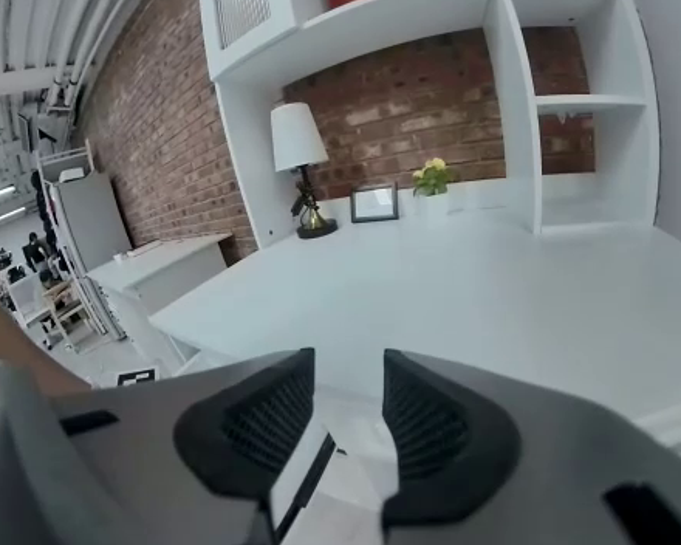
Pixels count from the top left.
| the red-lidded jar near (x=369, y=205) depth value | not found |
